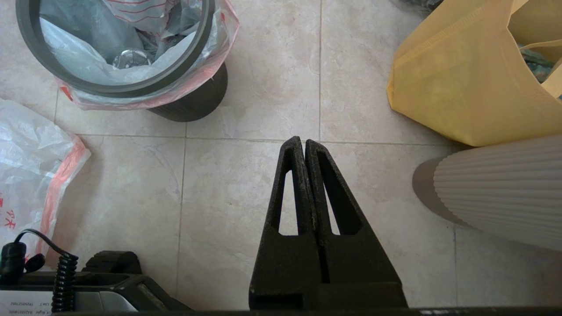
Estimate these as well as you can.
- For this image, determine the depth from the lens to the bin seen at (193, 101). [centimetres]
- 52.6 cm
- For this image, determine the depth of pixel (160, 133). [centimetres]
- 64.5 cm
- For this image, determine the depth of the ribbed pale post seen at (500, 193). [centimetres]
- 39.7 cm
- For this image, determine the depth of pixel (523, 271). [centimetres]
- 62.2 cm
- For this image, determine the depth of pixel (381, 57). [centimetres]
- 65.9 cm
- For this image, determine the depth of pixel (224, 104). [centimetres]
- 65.2 cm
